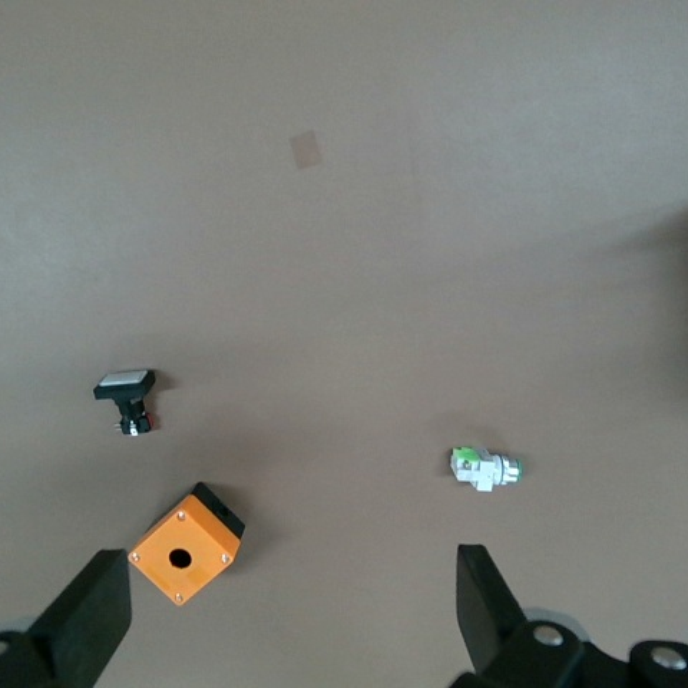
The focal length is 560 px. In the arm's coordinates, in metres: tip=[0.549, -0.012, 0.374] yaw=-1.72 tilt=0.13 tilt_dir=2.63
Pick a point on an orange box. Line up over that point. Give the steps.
Orange box: pixel (191, 545)
Spot straight below the gripper: (339, 331)
Offset right in the image: about -0.138 m
Offset up in the image: about -0.189 m
Image right, in the arm's axes = (cos(yaw), sin(yaw)) = (cos(-1.72), sin(-1.72)) = (-0.149, -0.989)
Image up, in the arm's axes = (-sin(yaw), cos(yaw)) = (0.989, -0.149)
Move = offset right * image right + offset up * image up = -0.138 * (-0.149, -0.989) + (-0.189) * (0.989, -0.149) = (-0.166, 0.165) m
Goal = tip + move = (0.549, -0.012) + (-0.166, 0.165) = (0.383, 0.153) m
Distance to move = sqrt((-0.166)^2 + 0.165^2) = 0.234 m
Already lined up (within 0.02 m)? 0.234 >= 0.02, so no
